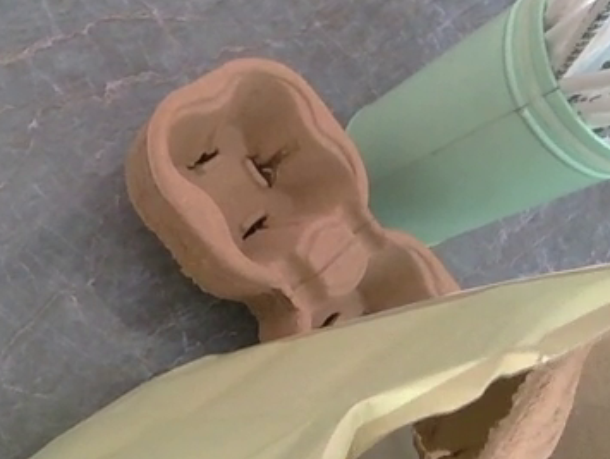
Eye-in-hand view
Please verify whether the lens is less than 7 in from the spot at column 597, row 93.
Nope
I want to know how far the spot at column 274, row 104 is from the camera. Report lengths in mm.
351 mm
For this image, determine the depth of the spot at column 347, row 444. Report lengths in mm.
104 mm
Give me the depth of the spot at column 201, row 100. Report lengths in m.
0.317 m
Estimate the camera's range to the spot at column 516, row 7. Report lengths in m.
0.360 m
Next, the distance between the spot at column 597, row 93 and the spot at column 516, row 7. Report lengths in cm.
7.3 cm
